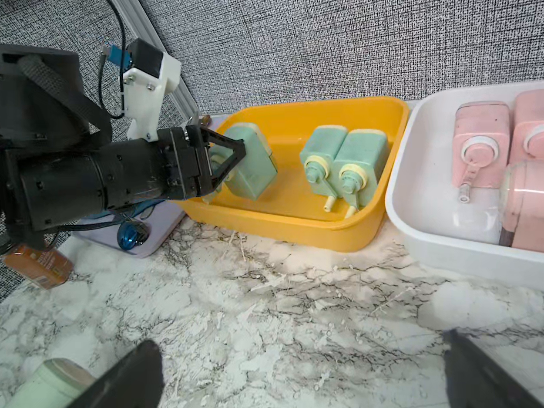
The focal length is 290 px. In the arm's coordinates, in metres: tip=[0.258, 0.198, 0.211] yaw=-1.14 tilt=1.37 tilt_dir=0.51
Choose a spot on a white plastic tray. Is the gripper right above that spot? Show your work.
White plastic tray: pixel (470, 229)
Spot straight below the gripper: below the picture
Error right in the picture: about 0.135 m
Error up in the picture: about 0.195 m
Picture right, in the arm's axes = (cos(yaw), sin(yaw)) = (cos(-1.14), sin(-1.14)) = (0.418, -0.909)
Picture up, in the arm's axes = (-sin(yaw), cos(yaw)) = (0.909, 0.418)
Move = error right * picture right + error up * picture up = 0.135 * (0.418, -0.909) + 0.195 * (0.909, 0.418) = (0.234, -0.041) m
Target = tip + move = (0.258, 0.198) + (0.234, -0.041) = (0.492, 0.157) m
Distance to move = sqrt(0.234^2 + (-0.041)^2) = 0.238 m
Lined up (within 0.02 m)? 0.238 >= 0.02, so no
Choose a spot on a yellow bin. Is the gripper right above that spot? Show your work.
Yellow bin: pixel (287, 220)
Spot straight below the gripper: below the picture
Error right in the picture: about -0.063 m
Error up in the picture: about 0.203 m
Picture right, in the arm's axes = (cos(yaw), sin(yaw)) = (cos(-1.14), sin(-1.14)) = (0.418, -0.909)
Picture up, in the arm's axes = (-sin(yaw), cos(yaw)) = (0.909, 0.418)
Move = error right * picture right + error up * picture up = -0.063 * (0.418, -0.909) + 0.203 * (0.909, 0.418) = (0.158, 0.142) m
Target = tip + move = (0.258, 0.198) + (0.158, 0.142) = (0.416, 0.340) m
Distance to move = sqrt(0.158^2 + 0.142^2) = 0.212 m
Lined up (within 0.02 m)? 0.212 >= 0.02, so no
